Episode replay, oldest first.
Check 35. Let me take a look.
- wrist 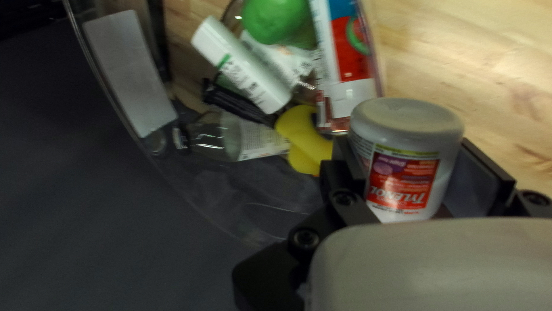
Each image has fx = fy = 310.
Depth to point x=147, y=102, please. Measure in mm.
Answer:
356 mm
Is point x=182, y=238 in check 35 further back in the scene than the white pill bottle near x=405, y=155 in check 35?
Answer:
Yes
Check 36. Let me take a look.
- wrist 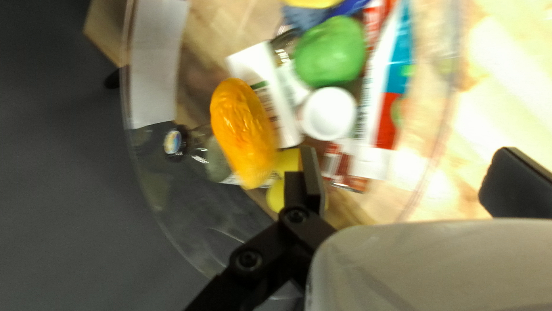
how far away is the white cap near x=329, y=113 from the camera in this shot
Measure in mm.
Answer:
277 mm
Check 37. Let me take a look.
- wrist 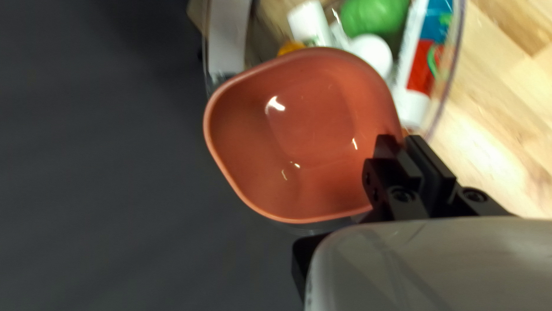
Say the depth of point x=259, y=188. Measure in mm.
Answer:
183 mm
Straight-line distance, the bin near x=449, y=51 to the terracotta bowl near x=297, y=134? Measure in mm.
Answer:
200 mm
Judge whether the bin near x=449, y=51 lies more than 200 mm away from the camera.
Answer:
Yes
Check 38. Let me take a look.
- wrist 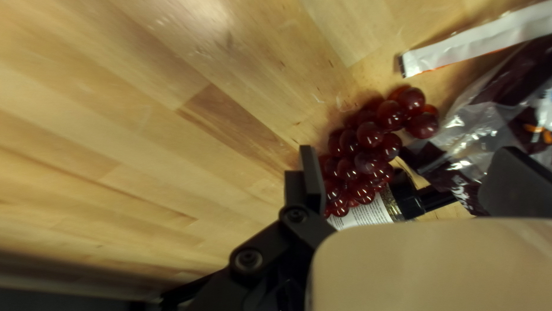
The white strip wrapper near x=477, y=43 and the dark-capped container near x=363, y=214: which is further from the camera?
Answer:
The dark-capped container
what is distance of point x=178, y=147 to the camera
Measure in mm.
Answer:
231 mm
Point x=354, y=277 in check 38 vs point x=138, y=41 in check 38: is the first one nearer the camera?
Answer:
Yes
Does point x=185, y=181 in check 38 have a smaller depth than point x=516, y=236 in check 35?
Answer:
No
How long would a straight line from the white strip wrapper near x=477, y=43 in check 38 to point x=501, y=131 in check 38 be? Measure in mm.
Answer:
57 mm
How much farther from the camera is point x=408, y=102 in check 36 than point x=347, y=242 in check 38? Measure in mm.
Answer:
198 mm
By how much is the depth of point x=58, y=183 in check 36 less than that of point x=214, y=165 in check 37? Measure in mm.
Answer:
133 mm
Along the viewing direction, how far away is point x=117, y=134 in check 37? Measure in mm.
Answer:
483 mm
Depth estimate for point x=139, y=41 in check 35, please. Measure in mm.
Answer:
330 mm
